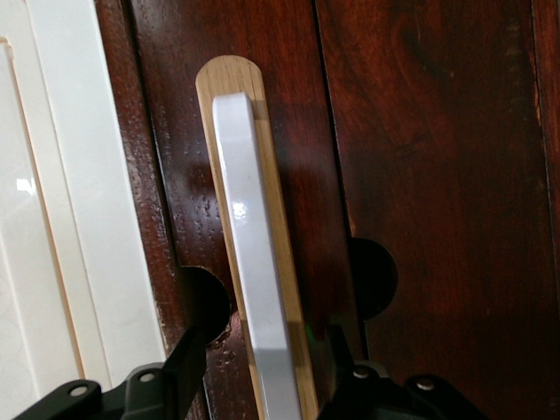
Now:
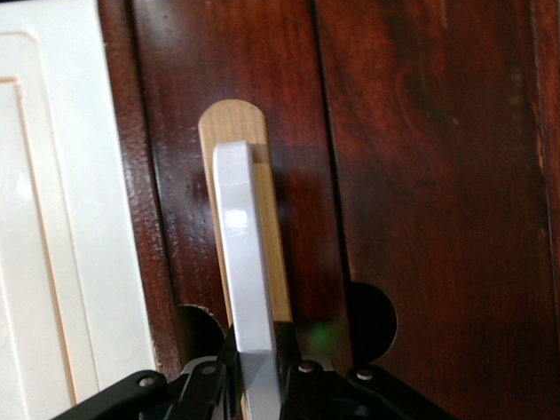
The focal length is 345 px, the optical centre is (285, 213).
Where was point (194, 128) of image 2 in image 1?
[191, 86]
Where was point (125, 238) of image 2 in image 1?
[124, 200]
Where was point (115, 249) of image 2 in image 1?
[115, 211]
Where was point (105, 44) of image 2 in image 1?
[95, 2]
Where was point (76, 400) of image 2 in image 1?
[82, 363]
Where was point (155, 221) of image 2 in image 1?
[154, 182]
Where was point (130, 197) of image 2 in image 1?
[129, 160]
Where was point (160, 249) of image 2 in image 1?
[159, 210]
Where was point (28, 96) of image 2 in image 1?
[20, 57]
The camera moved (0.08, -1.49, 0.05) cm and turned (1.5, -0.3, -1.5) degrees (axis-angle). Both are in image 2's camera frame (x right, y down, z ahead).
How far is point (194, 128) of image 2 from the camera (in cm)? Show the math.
In image 1: (191, 86)
Lens distortion: small
Corrected for the turn = (191, 86) rotated by (-1.5, 0.3, 1.5) degrees = (197, 94)
Parallax in y = 94 - 128 = -34 px
Pixels from centre = 94 - 213 = -119 px
Depth = (focal length * move down - pixels from centre * move ahead) / parallax = (345 * (-1.49) - (-119) * 0.05) / (-34) = (-514.05 - (-5.95)) / (-34) = -508.1 / (-34) = 14.9 cm
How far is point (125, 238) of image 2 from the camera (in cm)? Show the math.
In image 1: (124, 200)
Lens distortion: small
Corrected for the turn = (124, 200) rotated by (-1.5, 0.3, 1.5) degrees = (127, 205)
Parallax in y = 205 - 238 = -33 px
Pixels from centre = 205 - 213 = -8 px
Depth = (focal length * move down - pixels from centre * move ahead) / parallax = (345 * (-1.49) - (-8) * 0.05) / (-33) = (-514.05 - (-0.4)) / (-33) = -513.65 / (-33) = 15.6 cm
